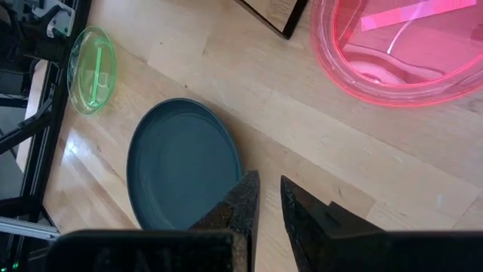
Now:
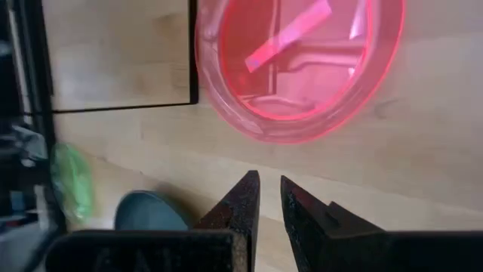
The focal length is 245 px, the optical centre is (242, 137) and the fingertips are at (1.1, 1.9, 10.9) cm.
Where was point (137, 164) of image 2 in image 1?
[184, 77]
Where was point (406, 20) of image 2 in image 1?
out of view
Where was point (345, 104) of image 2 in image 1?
[444, 88]
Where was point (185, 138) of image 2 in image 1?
[256, 68]
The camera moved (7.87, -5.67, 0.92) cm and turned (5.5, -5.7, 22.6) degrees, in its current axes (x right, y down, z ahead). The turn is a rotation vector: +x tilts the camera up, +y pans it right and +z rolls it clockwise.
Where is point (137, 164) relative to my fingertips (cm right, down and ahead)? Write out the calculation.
Match in image 1: (184, 77)
Lens distortion: small
Without the rotation = (184, 77) rotated by (-5.5, 5.7, -22.6) degrees = (196, 123)
Shift in x = 196 - 137 = 59 px
Pixels from centre = 196 - 242 = -46 px
Depth = (focal length × move right - pixels from centre × move ahead) / shift = (245 × 7.87 - (-46) × 0.92) / 59 = (1928.15 - (-42.32)) / 59 = 1970.47 / 59 = 33.4 cm
Right of the camera = (x - centre x) × depth / focal length = (137 - 242) × 33.4 / 245 = -14.3 cm
Down from the camera = (y - centre y) × depth / focal length = (164 - 137) × 33.4 / 245 = 3.7 cm
Offset = (right, down, depth) - fingertips = (-14.3, 3.7, 33.4) - (1.1, 1.9, 10.9) = (-15.4, 1.8, 22.5) cm
Between the fingers? no
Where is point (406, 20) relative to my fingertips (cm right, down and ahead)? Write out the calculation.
Match in image 1: out of view, so can't triangulate
Depth by eye ≈ 13.8 cm
Right of the camera = (x - centre x) × depth / focal length = (406 - 242) × 13.8 / 245 = 9.2 cm
Down from the camera = (y - centre y) × depth / focal length = (20 - 137) × 13.8 / 245 = -6.6 cm
Offset = (right, down, depth) - fingertips = (9.2, -6.6, 13.8) - (1.1, 1.9, 10.9) = (8.1, -8.5, 2.9) cm
Between the fingers? no
